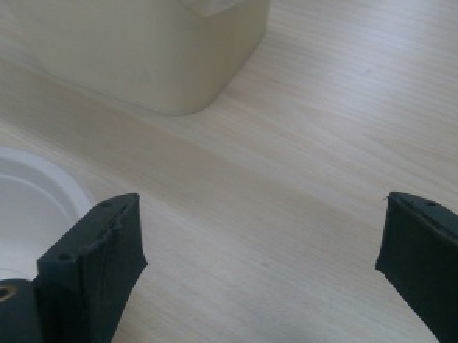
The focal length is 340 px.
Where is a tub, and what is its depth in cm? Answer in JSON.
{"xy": [150, 47], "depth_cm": 18.2}
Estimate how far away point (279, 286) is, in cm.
15.9
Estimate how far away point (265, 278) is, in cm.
16.0
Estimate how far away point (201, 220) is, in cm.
17.8
